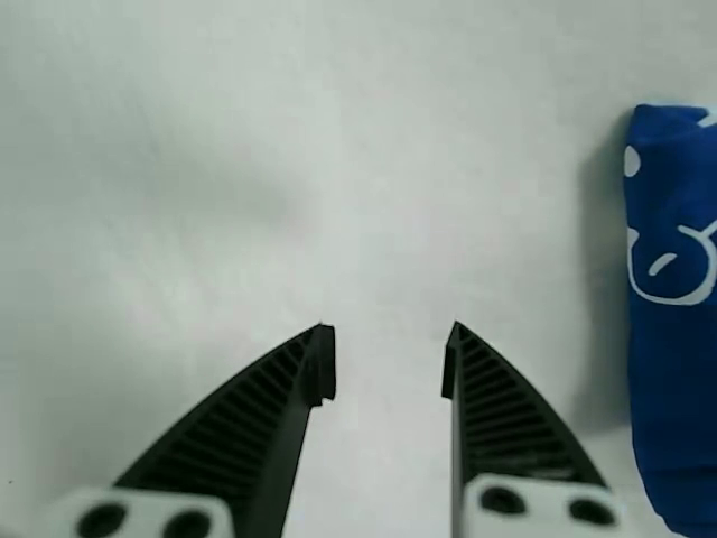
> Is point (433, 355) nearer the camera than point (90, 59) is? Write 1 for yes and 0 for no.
0
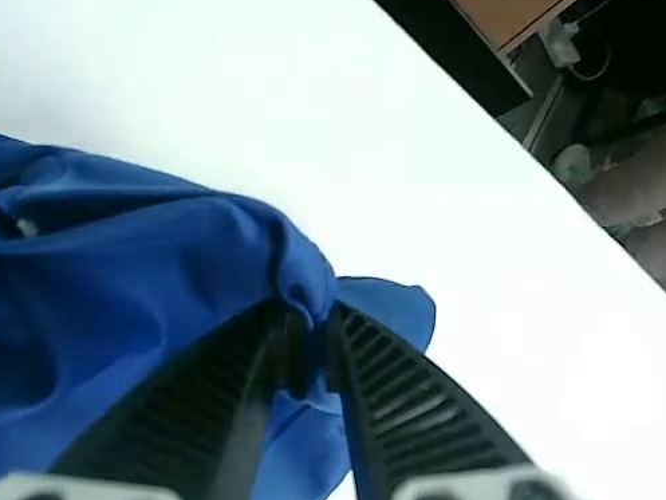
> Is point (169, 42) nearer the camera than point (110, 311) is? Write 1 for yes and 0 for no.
0
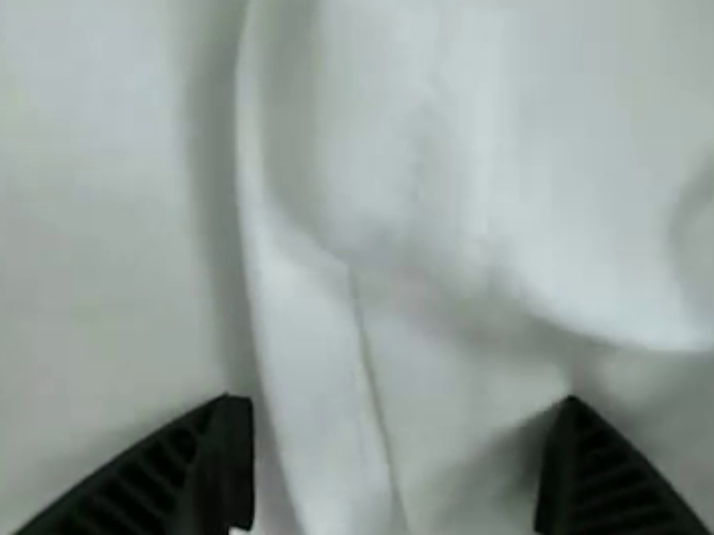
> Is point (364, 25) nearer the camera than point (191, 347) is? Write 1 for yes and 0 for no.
1
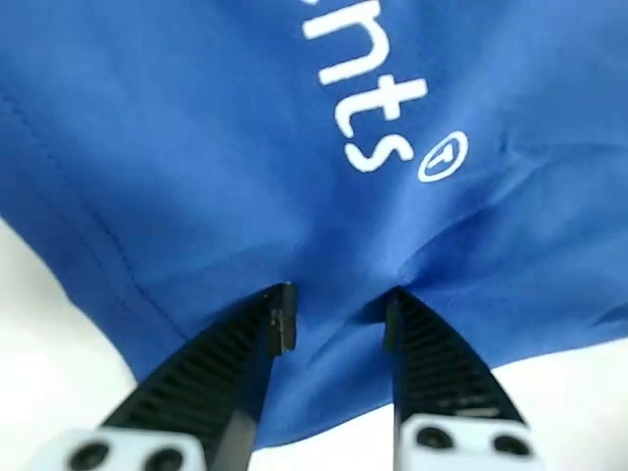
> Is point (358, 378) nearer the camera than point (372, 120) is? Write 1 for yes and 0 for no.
0
